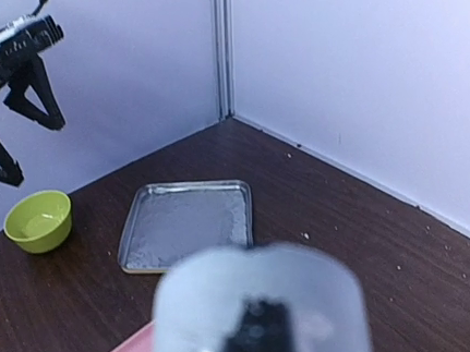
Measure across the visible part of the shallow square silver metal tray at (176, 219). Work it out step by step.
True size ≈ 19.0 cm
Edge pixels: (124, 229), (251, 224)
Size in pixels = √((251 − 124)² + (229 − 224)²) = 127 px
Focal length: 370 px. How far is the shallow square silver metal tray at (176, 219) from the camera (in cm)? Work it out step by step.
Distance = focal length × true size ÷ size in pixels = 370 × 19.0 ÷ 127 = 55.4 cm
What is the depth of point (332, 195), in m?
0.600
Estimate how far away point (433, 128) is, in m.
0.528
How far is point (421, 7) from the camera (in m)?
0.450
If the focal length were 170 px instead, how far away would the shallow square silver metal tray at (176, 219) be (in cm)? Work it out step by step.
Distance = focal length × true size ÷ size in pixels = 170 × 19.0 ÷ 127 = 25.4 cm
